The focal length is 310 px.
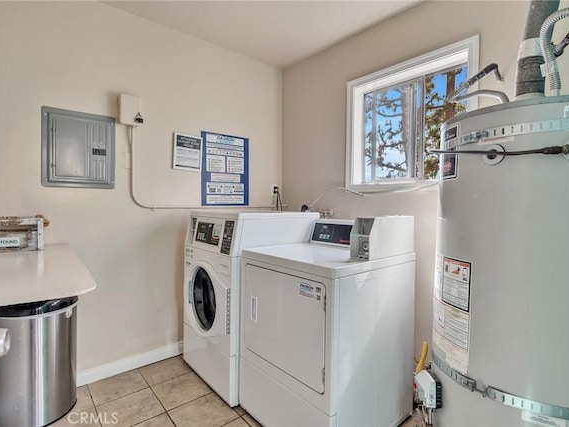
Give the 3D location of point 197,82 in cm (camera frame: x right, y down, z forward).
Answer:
(-72, -108, 259)

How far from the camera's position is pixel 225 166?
277 centimetres

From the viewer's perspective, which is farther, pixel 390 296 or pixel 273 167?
pixel 273 167

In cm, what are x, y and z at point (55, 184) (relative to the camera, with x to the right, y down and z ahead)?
(-145, -18, 201)

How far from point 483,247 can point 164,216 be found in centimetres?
218

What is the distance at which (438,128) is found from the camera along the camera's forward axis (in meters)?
2.08

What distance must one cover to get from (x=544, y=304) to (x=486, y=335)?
181 mm

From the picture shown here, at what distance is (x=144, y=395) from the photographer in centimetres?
202

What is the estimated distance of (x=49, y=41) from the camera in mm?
1984

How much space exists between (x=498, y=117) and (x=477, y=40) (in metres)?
1.17

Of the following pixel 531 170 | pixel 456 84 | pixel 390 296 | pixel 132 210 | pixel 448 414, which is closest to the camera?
pixel 531 170

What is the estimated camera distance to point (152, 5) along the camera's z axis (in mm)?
2162

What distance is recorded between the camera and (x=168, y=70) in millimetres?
2439

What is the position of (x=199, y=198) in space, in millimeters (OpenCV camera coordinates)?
(-711, -125, 2631)

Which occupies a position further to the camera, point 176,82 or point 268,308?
point 176,82

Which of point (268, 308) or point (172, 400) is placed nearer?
point (268, 308)

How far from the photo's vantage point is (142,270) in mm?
2381

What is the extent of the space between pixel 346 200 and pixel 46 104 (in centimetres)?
214

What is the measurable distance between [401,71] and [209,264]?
1843 millimetres

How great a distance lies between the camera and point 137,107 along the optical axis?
2.24 m

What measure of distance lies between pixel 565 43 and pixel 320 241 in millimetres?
1487

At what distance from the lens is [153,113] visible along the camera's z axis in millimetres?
2371

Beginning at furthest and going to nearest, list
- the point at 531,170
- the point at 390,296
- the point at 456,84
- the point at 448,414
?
the point at 456,84, the point at 390,296, the point at 448,414, the point at 531,170
